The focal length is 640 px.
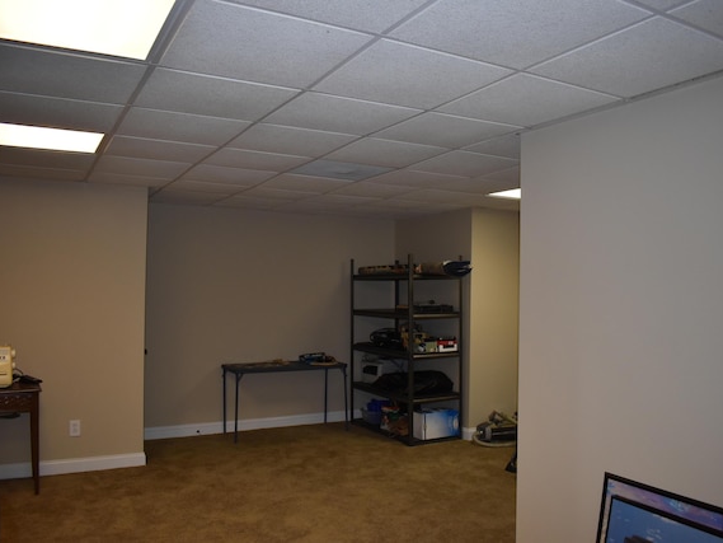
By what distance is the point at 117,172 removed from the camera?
15.4 ft

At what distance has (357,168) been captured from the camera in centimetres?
442

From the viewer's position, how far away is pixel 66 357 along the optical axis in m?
5.15

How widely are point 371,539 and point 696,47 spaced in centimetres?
310

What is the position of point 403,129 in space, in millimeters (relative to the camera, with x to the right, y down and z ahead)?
(217, -733, 3314)

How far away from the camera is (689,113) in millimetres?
2503

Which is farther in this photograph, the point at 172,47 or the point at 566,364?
the point at 566,364

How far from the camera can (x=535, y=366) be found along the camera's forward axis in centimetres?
322

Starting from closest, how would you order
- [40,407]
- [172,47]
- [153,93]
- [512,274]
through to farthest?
[172,47]
[153,93]
[40,407]
[512,274]

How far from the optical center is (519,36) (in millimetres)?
2057

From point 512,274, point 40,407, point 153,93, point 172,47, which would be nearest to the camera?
point 172,47

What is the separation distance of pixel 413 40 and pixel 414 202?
153 inches

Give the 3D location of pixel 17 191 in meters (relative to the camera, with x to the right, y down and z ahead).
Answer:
(-2.66, -0.62, 5.05)

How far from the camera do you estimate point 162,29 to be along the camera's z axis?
2122 millimetres

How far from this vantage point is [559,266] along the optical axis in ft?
10.1

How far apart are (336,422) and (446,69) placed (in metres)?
5.30

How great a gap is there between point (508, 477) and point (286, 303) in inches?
119

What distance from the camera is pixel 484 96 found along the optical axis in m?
2.71

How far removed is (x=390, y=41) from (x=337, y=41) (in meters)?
0.18

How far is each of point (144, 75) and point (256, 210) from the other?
4.24 metres

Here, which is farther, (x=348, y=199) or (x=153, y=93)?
(x=348, y=199)

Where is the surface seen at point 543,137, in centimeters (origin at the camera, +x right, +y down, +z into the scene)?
(91, -67, 321)

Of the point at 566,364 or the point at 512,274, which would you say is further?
the point at 512,274
